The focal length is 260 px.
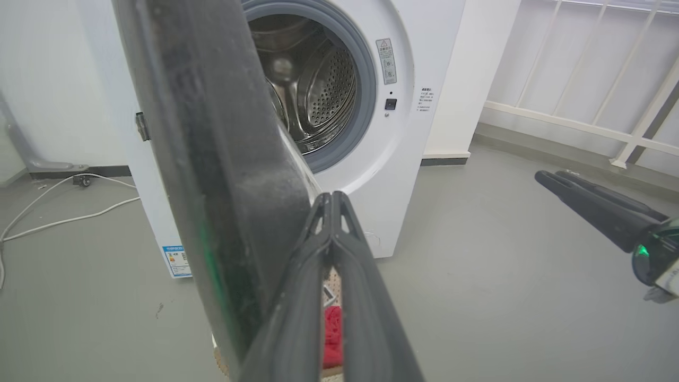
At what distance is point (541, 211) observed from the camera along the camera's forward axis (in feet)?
3.570

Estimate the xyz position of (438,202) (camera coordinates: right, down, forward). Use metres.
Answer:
(0.429, 0.073, 1.097)

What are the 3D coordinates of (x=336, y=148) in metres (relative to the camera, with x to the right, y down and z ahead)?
(-0.001, -0.081, 0.575)

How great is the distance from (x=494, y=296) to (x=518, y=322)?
0.271ft

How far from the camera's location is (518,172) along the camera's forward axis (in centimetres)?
137.3

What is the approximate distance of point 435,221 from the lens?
0.993 meters

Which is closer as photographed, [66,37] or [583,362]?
[583,362]

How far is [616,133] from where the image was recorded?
1387mm

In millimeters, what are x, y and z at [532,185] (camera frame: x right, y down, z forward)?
(959, 4, 1258)

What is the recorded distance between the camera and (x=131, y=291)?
2.152 feet

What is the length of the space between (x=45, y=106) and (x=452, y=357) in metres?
1.505

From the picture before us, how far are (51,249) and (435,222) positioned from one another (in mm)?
1256

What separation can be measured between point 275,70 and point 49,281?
0.857m

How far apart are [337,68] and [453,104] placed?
67.7cm

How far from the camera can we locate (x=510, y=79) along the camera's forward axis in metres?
1.648

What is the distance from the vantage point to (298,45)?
0.777 meters

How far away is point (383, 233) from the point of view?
719 millimetres

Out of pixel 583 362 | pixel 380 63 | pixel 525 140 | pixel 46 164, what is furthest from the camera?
pixel 525 140

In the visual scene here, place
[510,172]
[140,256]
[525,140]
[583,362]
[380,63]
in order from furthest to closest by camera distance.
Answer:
[525,140] → [510,172] → [140,256] → [583,362] → [380,63]

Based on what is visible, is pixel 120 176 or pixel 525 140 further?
pixel 525 140

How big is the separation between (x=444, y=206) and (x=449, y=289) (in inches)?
16.16

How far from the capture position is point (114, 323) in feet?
1.921

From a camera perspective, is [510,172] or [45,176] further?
[510,172]
